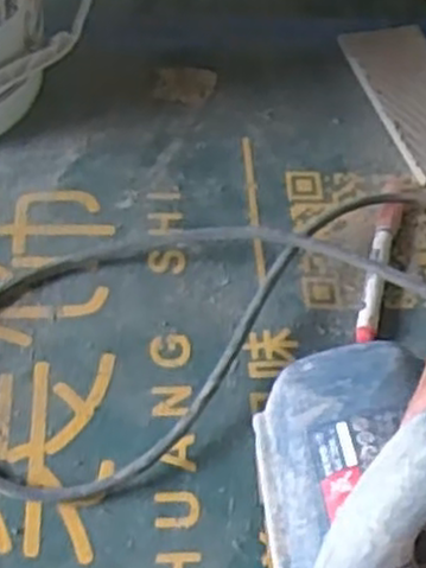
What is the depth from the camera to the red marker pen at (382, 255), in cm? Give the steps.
Edges: (396, 181), (365, 343)
True size parallel to the image plane ≈ 10.6 cm
Size in the image = sqrt((396 - 365)^2 + (343 - 181)^2) = 165 px
Focal length ≈ 880 px
Distance = focal length * true size / size in the image = 880 * 10.6 / 165 = 56.5 cm
